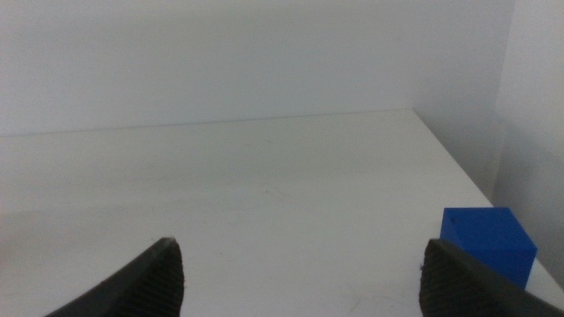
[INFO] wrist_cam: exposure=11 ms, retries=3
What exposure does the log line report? 11 ms
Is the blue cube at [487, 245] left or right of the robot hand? right
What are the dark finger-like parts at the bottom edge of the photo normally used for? Gripping and holding objects
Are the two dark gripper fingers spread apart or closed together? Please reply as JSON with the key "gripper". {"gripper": "spread apart"}
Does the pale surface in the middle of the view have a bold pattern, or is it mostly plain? It is mostly plain, with just a few faint marks.
